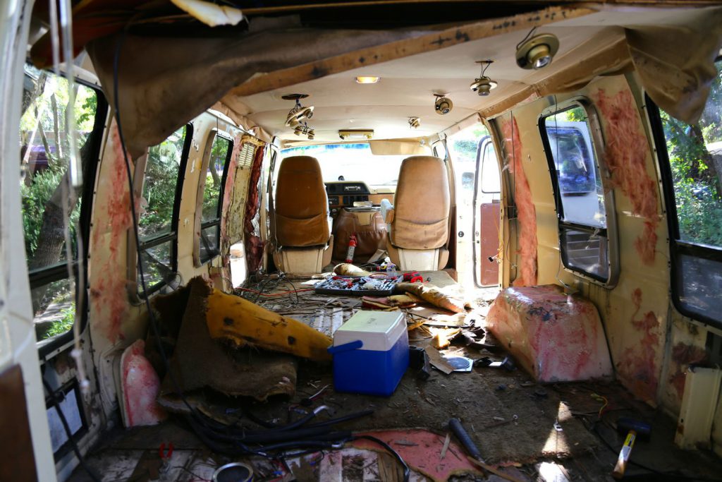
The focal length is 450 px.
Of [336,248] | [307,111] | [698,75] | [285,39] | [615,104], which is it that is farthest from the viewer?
[336,248]

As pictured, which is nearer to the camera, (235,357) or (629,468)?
(629,468)

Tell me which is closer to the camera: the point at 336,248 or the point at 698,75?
the point at 698,75

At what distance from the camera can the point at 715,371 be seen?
98.2 inches

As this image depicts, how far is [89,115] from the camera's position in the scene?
106 inches

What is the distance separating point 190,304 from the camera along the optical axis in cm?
335

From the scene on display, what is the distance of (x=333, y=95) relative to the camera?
4.70 metres

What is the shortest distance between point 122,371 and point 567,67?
3.87m

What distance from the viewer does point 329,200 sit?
9828 millimetres

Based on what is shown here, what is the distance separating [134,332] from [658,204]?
379cm

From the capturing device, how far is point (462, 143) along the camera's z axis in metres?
7.32

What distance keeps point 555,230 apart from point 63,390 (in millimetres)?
4136

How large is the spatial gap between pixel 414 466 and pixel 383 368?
811 mm

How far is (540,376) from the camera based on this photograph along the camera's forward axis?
3.44 metres

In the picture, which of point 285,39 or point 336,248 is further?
point 336,248

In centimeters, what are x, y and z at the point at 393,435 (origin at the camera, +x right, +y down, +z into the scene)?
(21, 122, 280)

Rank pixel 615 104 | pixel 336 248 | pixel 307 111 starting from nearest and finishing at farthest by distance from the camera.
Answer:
pixel 615 104, pixel 307 111, pixel 336 248

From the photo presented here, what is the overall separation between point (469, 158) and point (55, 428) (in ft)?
20.9

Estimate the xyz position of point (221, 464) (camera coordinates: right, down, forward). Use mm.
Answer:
(-799, 1271, 2549)

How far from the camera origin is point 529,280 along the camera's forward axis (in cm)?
500

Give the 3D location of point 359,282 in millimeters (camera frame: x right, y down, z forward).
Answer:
(-15, 578, 6203)

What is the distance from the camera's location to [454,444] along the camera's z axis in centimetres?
272

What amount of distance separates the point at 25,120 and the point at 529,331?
3.55m
